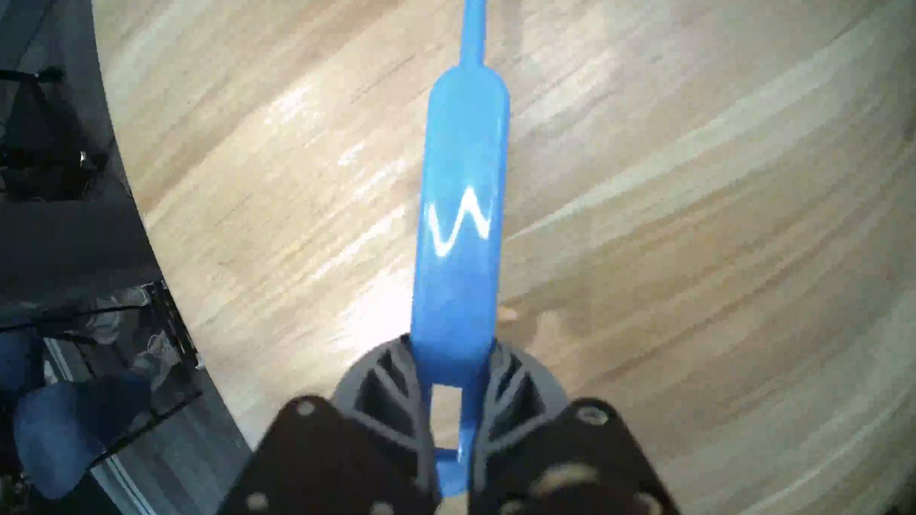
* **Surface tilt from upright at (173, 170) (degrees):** 90
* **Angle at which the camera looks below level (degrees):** 77
